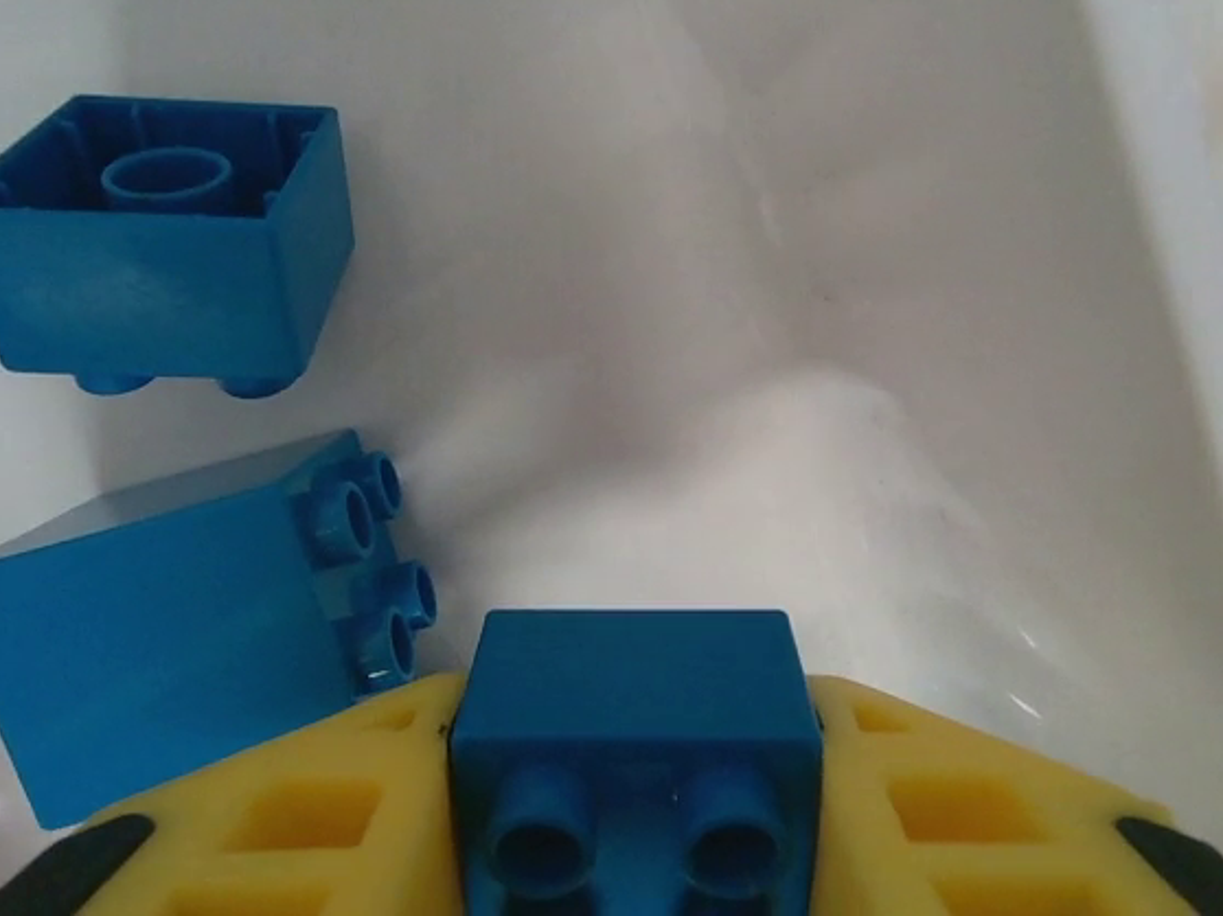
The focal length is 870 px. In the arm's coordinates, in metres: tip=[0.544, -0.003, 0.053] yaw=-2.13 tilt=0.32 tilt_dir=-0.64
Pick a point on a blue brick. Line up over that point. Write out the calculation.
Blue brick: at (634, 708)
Where the gripper would land: (637, 725)
Offset right in the picture ≈ -0.001 m
Offset up in the picture ≈ 0.010 m
Picture right, in the arm's axes = (cos(yaw), sin(yaw)) = (cos(-2.13), sin(-2.13)) = (-0.531, -0.848)
Picture up, in the arm's axes = (-sin(yaw), cos(yaw)) = (0.848, -0.531)
Move = offset right * picture right + offset up * picture up = -0.001 * (-0.531, -0.848) + 0.010 * (0.848, -0.531) = (0.009, -0.004) m
Target = tip + move = (0.544, -0.003) + (0.009, -0.004) = (0.553, -0.007) m
Length of the move = sqrt(0.009^2 + (-0.004)^2) = 0.010 m
Lined up already (within 0.02 m)? 0.010 < 0.02, so yes
